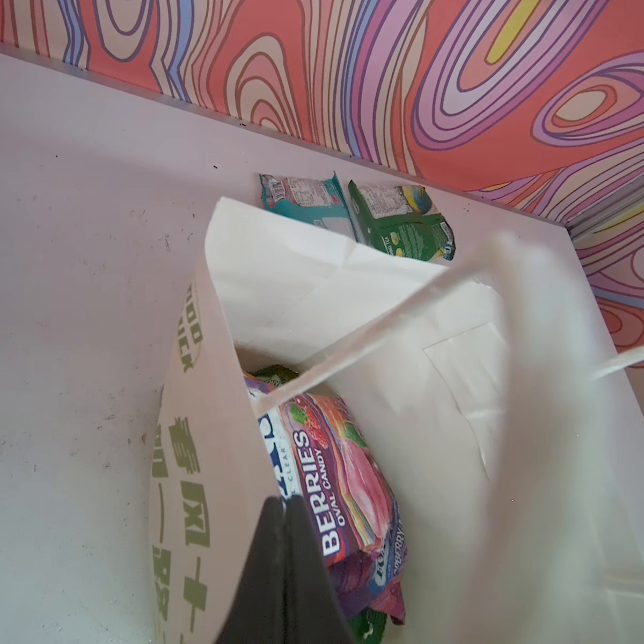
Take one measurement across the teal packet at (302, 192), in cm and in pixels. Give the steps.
Actual size ≈ 13.0 cm
Edges: (260, 178), (349, 209)
Size in pixels = √((349 − 260)² + (209 − 178)²) = 94 px
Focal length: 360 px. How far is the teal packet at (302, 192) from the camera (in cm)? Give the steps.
Distance from the camera = focal length × actual size / size in pixels = 360 × 13.0 / 94 = 49.8 cm
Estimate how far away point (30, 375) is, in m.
0.314
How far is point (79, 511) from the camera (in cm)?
29.1
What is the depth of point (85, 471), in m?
0.303
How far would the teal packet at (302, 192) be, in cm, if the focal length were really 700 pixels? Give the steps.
Distance from the camera = focal length × actual size / size in pixels = 700 × 13.0 / 94 = 96.8 cm
